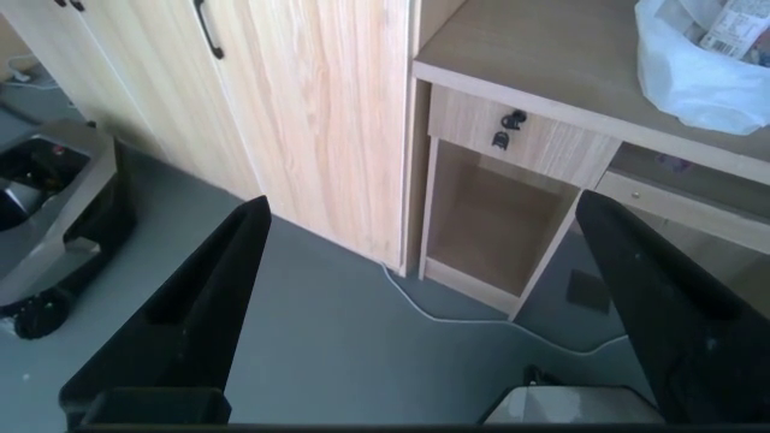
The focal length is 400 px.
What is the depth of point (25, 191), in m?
1.027
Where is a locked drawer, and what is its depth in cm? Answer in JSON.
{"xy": [566, 152], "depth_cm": 61.9}
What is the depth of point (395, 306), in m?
1.104
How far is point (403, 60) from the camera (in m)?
0.619
